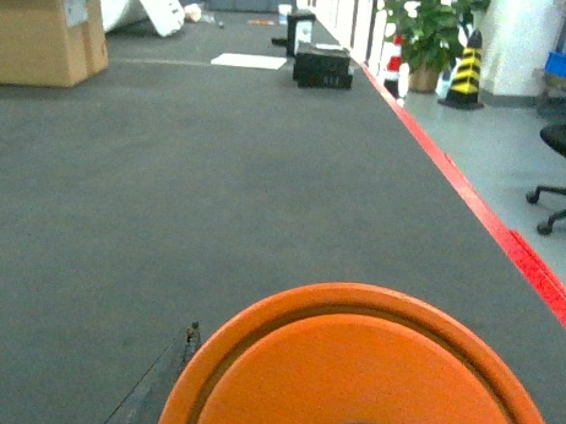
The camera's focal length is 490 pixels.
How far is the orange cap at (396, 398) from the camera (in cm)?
6.5
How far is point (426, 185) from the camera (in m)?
0.757
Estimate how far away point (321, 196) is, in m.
0.706
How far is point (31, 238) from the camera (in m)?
0.575
